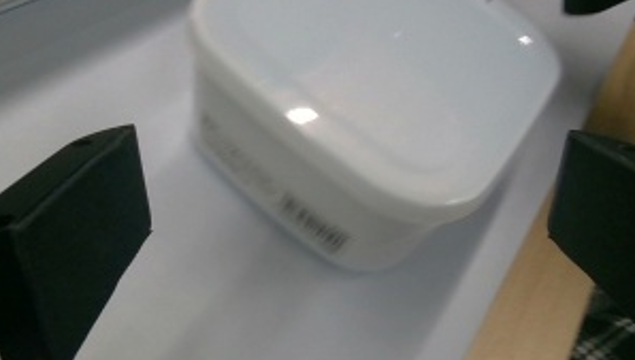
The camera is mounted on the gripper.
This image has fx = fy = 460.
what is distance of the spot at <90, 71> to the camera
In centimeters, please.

19.8 cm.

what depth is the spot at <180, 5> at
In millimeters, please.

234 mm.

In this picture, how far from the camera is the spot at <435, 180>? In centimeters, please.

13.5 cm.

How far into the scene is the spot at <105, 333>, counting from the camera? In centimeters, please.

14.8 cm.

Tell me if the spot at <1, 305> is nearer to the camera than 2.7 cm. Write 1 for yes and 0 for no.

0

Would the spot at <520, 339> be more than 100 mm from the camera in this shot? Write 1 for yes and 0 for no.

1

